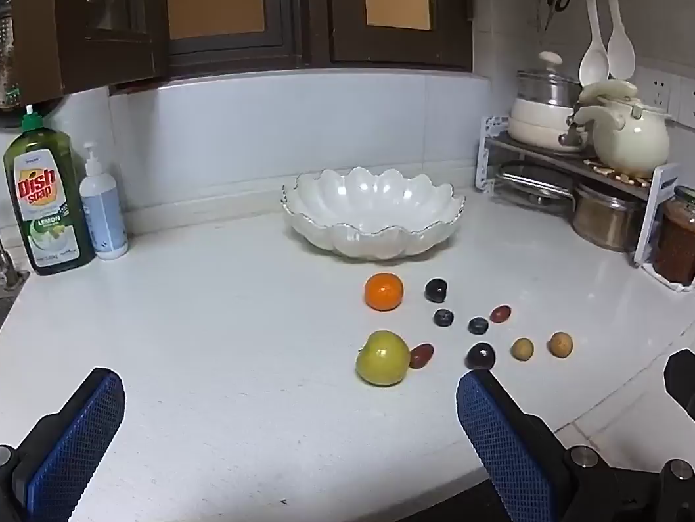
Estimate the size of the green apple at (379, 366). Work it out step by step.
Real span ≈ 4.9 cm
Opposite edges: (370, 384), (398, 335)
Apparent span = √((398 - 370)² + (384 - 335)²) = 56 px
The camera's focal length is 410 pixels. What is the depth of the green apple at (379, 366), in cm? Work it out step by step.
Depth = focal length × real span / apparent span = 410 × 4.9 / 56 = 35.9 cm
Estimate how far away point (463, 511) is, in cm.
26.1
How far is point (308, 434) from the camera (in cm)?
30.2
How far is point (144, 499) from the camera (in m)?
0.244
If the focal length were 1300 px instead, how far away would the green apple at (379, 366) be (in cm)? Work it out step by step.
Depth = focal length × real span / apparent span = 1300 × 4.9 / 56 = 113.8 cm
